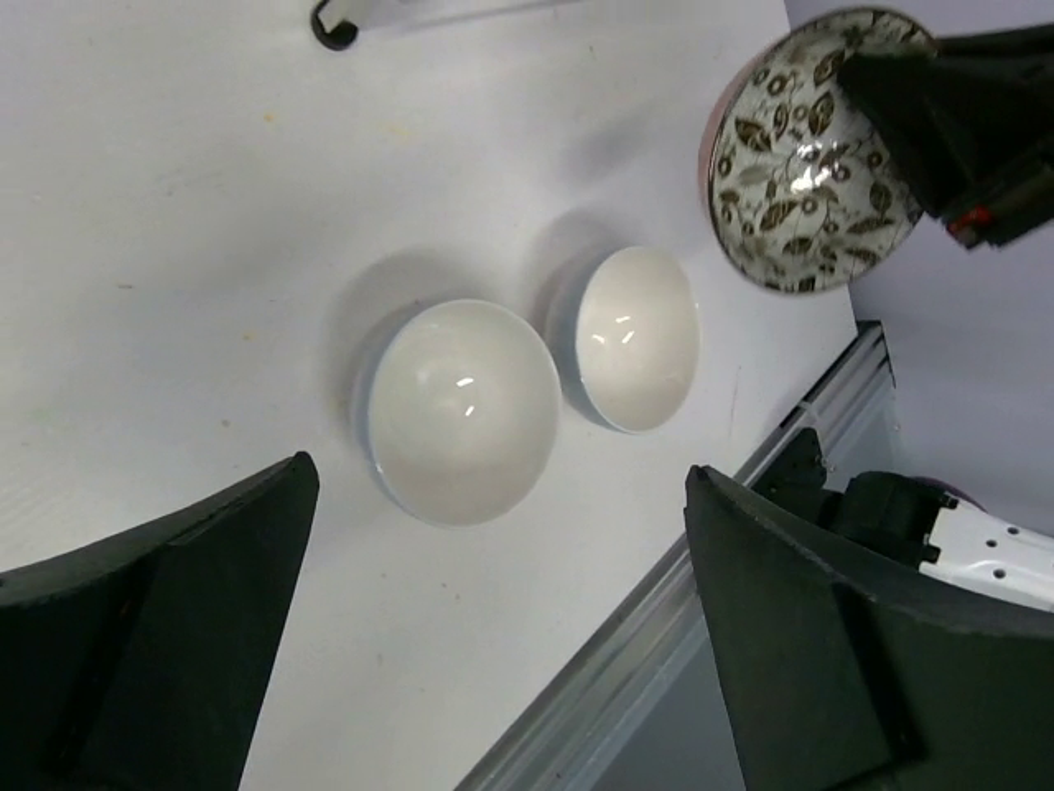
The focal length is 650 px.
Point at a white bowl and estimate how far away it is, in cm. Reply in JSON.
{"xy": [463, 411], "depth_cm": 38.6}
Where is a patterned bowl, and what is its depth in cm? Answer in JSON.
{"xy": [811, 205], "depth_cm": 31.7}
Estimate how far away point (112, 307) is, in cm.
28.1
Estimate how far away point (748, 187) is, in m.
0.312
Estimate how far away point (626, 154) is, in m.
0.471
